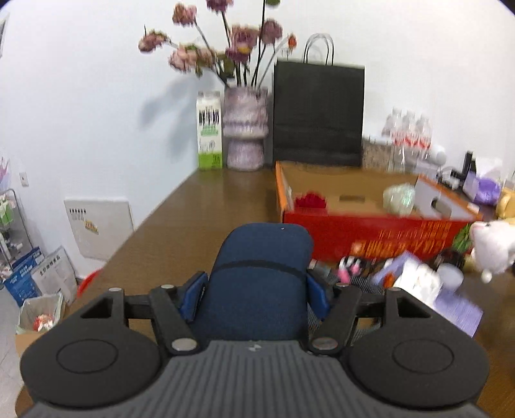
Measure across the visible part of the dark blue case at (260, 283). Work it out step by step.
Actual size ≈ 5.4 cm
Edge pixels: (209, 280), (306, 287)
Size in the image = √((306 - 209)² + (287 - 280)²) = 97 px
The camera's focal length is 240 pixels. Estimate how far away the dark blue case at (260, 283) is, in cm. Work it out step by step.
Distance from the camera = focal length × actual size / size in the image = 240 × 5.4 / 97 = 13.4 cm
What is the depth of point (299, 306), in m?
0.115
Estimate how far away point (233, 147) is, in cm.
67.6
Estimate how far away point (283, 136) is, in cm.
64.6
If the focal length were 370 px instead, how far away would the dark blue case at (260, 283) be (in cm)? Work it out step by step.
Distance from the camera = focal length × actual size / size in the image = 370 × 5.4 / 97 = 20.6 cm
